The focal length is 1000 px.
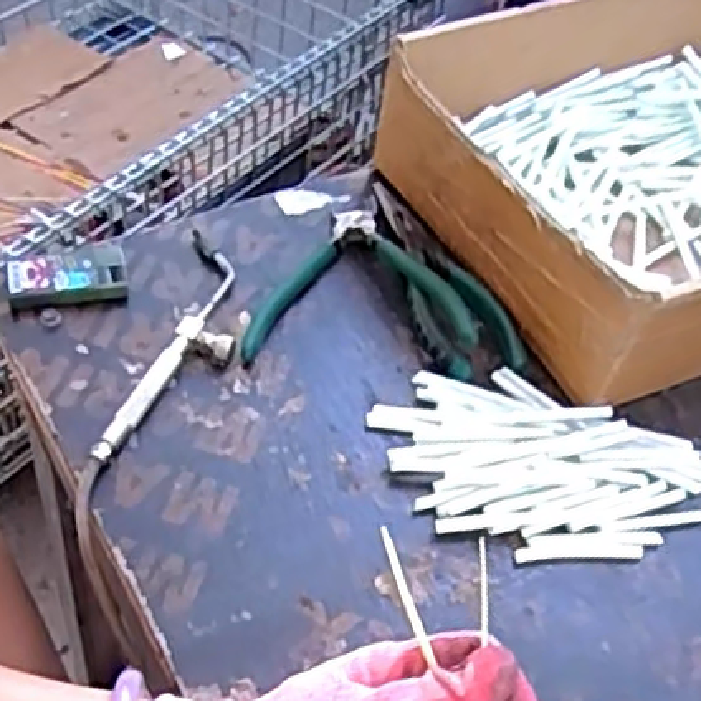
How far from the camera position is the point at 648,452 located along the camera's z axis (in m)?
0.532

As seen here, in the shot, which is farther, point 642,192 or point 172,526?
point 642,192

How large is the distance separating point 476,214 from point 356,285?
0.079 metres

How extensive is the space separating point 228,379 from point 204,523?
92 mm

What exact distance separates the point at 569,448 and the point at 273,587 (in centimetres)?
16.9

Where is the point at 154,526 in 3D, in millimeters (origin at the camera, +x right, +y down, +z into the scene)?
(-94, 85, 466)

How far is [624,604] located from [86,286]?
1.076 ft

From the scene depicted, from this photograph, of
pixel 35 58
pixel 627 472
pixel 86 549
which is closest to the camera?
pixel 86 549

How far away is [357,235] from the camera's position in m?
0.614

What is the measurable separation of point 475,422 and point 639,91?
1.030 ft

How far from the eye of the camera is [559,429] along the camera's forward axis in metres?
0.525

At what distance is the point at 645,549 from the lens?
1.644 feet

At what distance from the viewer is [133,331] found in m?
0.550

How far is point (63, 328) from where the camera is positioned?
21.43 inches

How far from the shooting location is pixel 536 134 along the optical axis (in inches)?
26.49

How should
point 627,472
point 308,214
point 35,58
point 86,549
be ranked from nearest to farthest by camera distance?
point 86,549 < point 627,472 < point 308,214 < point 35,58

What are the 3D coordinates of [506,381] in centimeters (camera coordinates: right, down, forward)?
(8.3, 1.8, 55.7)

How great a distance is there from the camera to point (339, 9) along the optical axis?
139.5 cm

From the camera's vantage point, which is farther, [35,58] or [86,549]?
[35,58]

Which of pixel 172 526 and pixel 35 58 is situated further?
pixel 35 58

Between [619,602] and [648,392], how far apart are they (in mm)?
135

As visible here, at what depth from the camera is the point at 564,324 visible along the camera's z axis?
537mm

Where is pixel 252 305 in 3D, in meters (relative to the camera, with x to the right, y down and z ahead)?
(-0.058, -0.025, 0.577)
